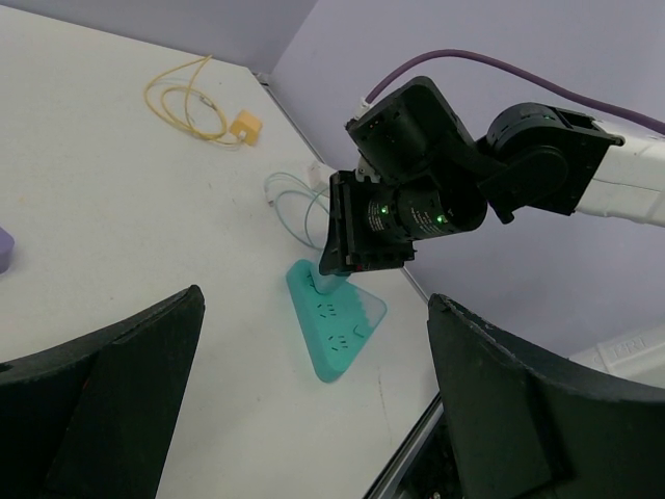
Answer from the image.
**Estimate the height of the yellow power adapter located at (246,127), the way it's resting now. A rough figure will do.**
1 in

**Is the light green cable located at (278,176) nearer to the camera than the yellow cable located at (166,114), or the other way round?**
the yellow cable

